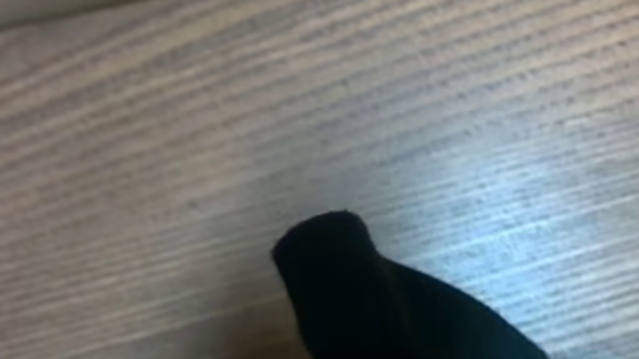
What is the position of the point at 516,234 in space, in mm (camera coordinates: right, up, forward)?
(71, -20, 209)

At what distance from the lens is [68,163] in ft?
0.771

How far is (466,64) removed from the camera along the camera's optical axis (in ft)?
0.736

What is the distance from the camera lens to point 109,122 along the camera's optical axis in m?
0.236

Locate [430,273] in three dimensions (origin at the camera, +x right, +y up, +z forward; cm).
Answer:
(4.0, -3.3, 21.0)

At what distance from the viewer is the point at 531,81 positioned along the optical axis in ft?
0.721

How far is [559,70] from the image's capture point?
0.219 m

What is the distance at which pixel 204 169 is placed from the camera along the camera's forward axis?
0.229 meters

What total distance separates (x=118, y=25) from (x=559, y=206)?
17.7cm

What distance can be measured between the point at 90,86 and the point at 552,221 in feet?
0.576

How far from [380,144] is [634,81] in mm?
99

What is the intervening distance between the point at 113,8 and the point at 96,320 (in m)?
0.115

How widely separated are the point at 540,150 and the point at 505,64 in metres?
0.035

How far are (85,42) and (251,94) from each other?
65 millimetres

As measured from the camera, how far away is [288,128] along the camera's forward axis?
0.747ft

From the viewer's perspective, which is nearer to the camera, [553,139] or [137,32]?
[553,139]

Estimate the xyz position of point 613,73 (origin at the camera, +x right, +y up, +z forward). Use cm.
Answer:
(11.1, 4.0, 21.6)

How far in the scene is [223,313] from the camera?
0.217 meters

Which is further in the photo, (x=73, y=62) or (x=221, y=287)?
(x=73, y=62)

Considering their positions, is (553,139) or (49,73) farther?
(49,73)

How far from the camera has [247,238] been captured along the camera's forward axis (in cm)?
22.1
